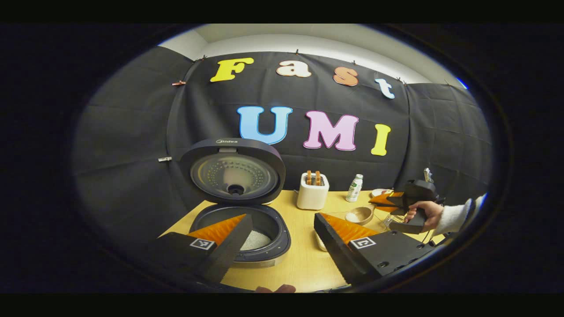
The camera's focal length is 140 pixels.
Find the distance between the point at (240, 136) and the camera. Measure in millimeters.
About 840 mm

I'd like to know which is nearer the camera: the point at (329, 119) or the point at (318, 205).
The point at (318, 205)

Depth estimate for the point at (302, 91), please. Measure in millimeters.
About 761 mm

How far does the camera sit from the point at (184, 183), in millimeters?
About 881 mm

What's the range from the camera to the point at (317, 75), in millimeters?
About 720 mm

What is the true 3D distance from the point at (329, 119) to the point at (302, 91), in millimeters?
About 258 mm

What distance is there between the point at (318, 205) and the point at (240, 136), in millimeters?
About 641 mm

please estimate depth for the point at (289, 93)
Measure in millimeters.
About 765 mm

